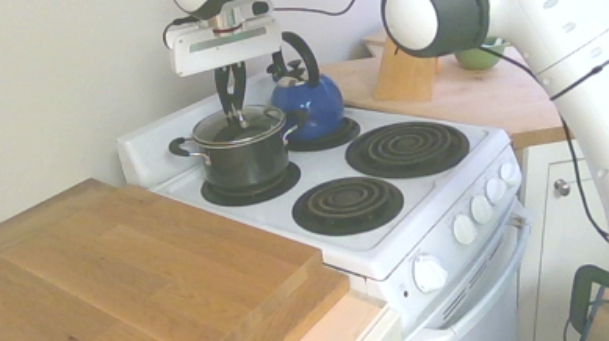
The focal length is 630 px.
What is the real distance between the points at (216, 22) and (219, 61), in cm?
8.0
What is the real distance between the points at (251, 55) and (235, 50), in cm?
3.2
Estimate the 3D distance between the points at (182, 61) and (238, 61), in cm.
10.5
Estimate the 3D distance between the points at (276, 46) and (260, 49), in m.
0.030
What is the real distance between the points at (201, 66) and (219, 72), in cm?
4.1
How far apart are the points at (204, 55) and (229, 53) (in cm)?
4.5
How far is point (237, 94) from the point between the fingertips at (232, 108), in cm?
3.4
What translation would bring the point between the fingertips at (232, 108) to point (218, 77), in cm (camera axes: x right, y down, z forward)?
-1.5, -5.3, -5.3
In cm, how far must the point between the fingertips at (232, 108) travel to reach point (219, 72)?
8.4
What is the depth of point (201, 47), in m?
1.053
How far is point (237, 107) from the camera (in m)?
1.140
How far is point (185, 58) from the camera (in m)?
1.043
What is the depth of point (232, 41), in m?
1.078
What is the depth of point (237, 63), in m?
1.104
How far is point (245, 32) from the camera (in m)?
1.083
